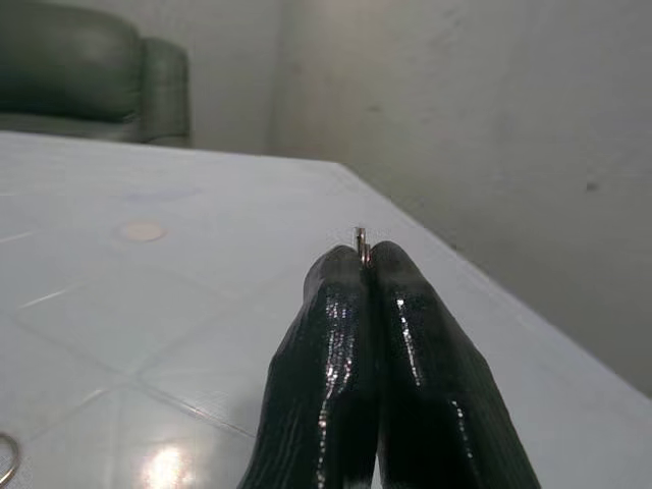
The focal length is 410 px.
(1) For this photo, is pixel (193, 271) or pixel (147, 160) closer to the camera?
Solution: Pixel (193, 271).
(2) Is pixel (259, 443) less than 3 inches out from the lens?
Solution: Yes.
(3) does the camera sit more than 20 inches from pixel (91, 399)
Solution: No.
(4) Does the gap between the lens and pixel (218, 351) exceed 20 inches?
Solution: No.
(5) From the camera's point of view, is pixel (91, 279) more than 21 inches away?
Solution: No.
(6) Report the point-to-point distance between pixel (91, 279) and pixel (259, 443). Give it in inches.
Solution: Approx. 13 inches.
(7) How far away does pixel (222, 293) sit from the point where this was shot? Give it in inches.
Solution: Approx. 14 inches.
